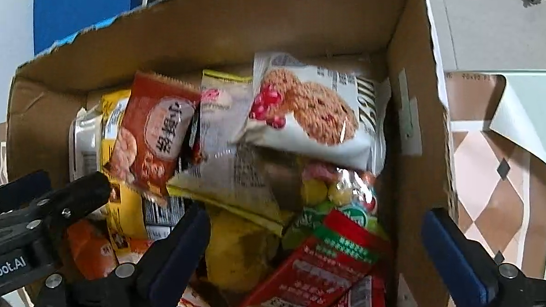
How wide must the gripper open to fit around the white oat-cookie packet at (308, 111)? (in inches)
Around 3.0 in

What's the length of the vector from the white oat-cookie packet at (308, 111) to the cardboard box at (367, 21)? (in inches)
Around 2.5 in

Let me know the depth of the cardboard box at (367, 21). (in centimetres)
Around 15.5 cm

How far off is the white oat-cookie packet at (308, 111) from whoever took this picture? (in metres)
Around 0.152 m

